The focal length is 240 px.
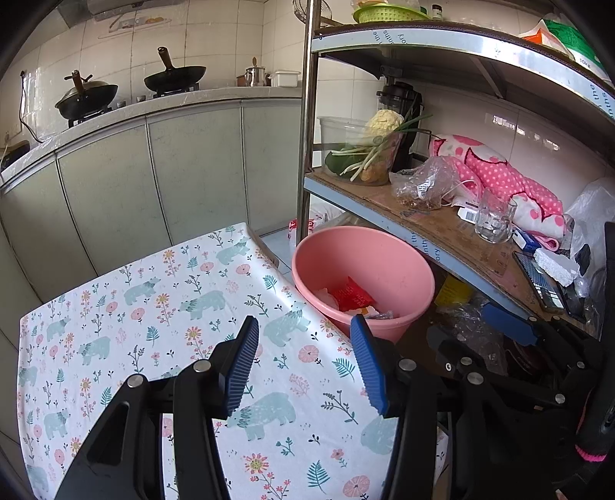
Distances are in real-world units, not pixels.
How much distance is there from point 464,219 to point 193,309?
0.547 meters

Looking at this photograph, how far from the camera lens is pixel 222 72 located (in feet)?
3.455

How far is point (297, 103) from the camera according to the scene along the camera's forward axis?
0.945 m

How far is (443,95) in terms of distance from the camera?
526 millimetres

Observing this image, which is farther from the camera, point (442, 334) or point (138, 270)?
point (138, 270)

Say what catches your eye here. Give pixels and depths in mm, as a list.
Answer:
- bucket (384,262): 444 mm

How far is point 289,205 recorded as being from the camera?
1.274m

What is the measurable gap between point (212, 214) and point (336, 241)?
0.767m

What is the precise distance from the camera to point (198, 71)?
0.749 meters

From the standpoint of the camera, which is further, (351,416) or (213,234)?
(213,234)

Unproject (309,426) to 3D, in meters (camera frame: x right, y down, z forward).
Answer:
(0.004, 0.150, 0.178)

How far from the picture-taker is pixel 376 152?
1.621 feet

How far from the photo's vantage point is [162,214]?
2.782ft

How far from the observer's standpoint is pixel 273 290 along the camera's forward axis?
1.036 ft

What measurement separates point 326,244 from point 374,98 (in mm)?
716

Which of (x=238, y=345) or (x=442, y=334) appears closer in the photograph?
(x=238, y=345)

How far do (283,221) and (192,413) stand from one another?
129.3 cm

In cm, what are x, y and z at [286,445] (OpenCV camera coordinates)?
(-1.7, 16.2, 16.2)
